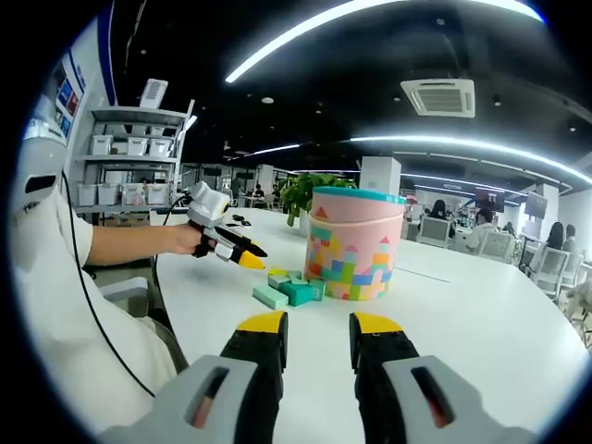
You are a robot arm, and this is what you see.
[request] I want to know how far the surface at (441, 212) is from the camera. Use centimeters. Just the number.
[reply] 240.5
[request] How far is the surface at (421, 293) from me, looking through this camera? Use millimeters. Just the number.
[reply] 378
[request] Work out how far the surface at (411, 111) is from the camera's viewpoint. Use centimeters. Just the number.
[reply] 251.8
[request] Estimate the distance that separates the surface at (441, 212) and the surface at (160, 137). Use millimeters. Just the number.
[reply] 3918
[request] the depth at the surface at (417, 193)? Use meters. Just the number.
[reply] 5.290
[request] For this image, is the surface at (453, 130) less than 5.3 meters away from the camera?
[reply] yes
